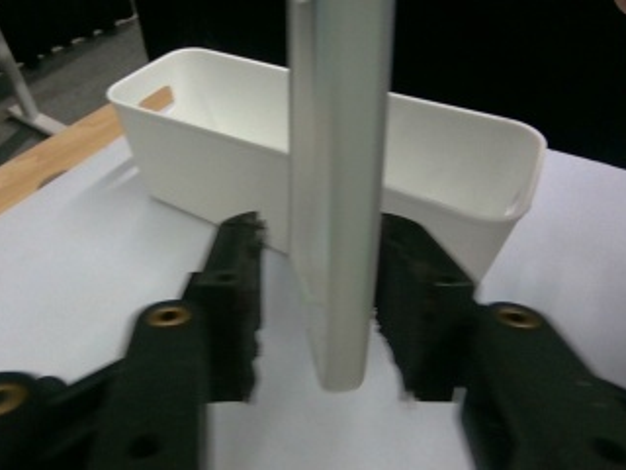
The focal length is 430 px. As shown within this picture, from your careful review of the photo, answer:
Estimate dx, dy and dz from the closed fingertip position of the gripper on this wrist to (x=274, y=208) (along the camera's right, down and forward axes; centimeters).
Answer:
(-2.5, -2.5, 16.1)

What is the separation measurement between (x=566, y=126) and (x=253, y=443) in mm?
545

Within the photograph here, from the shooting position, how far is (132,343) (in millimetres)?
64

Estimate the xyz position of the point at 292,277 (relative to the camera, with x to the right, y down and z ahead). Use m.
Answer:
(-0.015, 0.030, 0.298)

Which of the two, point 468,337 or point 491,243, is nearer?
point 468,337

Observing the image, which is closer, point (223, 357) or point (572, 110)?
point (223, 357)

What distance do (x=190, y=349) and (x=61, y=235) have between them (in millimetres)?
311

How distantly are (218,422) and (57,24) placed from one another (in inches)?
93.03

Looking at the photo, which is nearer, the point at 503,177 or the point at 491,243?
the point at 491,243

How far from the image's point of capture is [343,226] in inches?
2.78

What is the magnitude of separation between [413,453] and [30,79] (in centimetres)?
221.7

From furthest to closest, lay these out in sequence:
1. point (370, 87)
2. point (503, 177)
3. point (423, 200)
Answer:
point (503, 177), point (423, 200), point (370, 87)

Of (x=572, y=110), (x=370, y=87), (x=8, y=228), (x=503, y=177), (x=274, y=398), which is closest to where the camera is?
(x=370, y=87)

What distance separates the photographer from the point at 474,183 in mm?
297

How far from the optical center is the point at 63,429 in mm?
60

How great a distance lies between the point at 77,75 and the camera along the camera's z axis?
1846mm

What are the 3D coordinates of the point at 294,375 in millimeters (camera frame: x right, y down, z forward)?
(-11, 82, 248)

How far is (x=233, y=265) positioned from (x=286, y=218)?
19.5cm

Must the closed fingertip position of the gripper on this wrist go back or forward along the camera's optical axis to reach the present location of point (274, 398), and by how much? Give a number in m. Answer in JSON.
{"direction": "forward", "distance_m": 0.124}

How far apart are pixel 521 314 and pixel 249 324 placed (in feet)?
0.158

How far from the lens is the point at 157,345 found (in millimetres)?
64

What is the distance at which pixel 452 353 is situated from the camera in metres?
0.081

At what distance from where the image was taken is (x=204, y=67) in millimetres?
343

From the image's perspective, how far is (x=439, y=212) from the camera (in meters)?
0.215

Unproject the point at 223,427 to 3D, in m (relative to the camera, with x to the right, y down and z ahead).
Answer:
(-0.048, 0.104, 0.225)

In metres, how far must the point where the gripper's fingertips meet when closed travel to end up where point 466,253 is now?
0.137

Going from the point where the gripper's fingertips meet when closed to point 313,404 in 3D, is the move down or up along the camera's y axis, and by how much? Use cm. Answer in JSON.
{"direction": "down", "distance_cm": 8.7}
